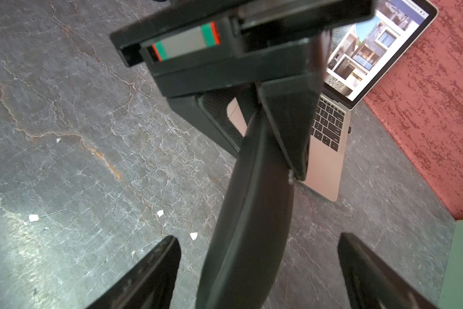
Only counting the approach direction, the wireless mouse receiver located at [350, 129] is forward of the fingertip plane by 0.313m.
For alignment with the wireless mouse receiver located at [350, 129], the direction of travel is right.
